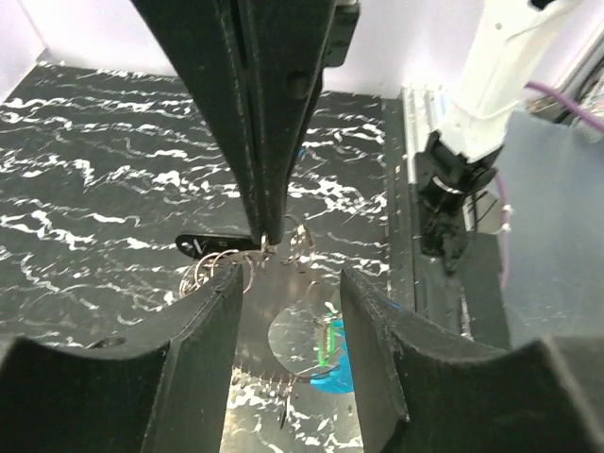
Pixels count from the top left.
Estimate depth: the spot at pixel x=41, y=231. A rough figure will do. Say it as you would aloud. fifty-three centimetres
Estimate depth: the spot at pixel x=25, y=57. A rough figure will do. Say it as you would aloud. seventy-two centimetres
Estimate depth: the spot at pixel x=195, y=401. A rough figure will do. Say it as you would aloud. eight centimetres
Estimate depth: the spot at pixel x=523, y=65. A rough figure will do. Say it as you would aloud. thirty-four centimetres
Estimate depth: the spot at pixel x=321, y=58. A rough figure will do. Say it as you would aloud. ten centimetres
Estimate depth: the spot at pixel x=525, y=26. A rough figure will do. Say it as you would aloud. thirty centimetres
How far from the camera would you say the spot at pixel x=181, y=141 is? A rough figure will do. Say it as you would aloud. sixty-four centimetres
